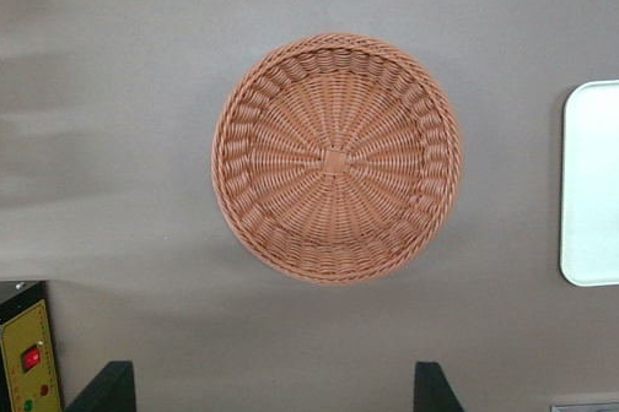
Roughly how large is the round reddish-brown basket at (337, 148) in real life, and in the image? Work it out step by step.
Physical size ≈ 29.1 cm
Opposite edges: (312, 281), (361, 37)
Size in pixels = √((361 − 312)² + (281 − 37)²) = 249 px
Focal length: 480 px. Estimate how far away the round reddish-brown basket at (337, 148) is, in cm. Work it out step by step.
Depth = focal length × physical size / size in pixels = 480 × 29.1 / 249 = 56.1 cm
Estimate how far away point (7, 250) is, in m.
0.635
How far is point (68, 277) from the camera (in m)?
0.641
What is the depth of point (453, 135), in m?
0.554
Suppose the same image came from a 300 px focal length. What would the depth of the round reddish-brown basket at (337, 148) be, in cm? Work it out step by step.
Depth = focal length × physical size / size in pixels = 300 × 29.1 / 249 = 35.1 cm
